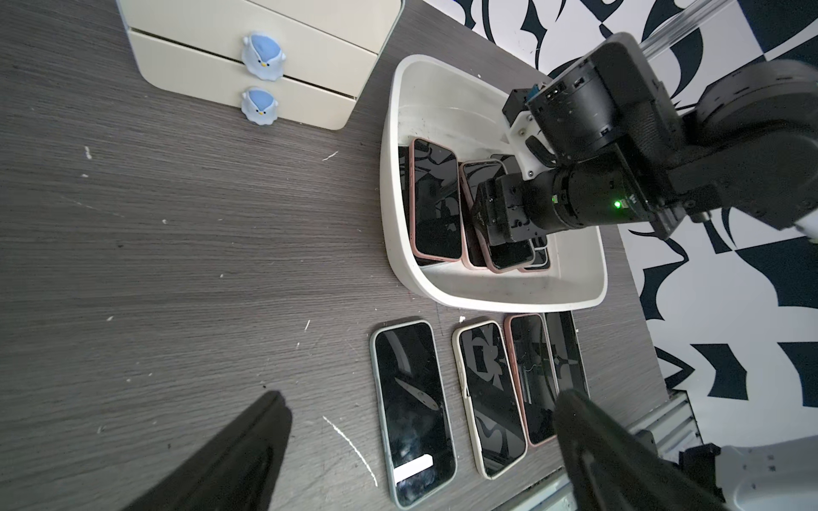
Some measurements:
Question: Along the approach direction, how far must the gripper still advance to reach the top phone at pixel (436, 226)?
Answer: That'd be 0.259m.

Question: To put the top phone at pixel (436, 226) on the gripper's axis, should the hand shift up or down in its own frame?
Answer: It's down.

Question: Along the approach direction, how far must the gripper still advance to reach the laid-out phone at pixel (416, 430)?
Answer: That'd be 0.114m.

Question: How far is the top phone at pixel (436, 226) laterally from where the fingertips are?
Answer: My estimate is 0.025m to the right.

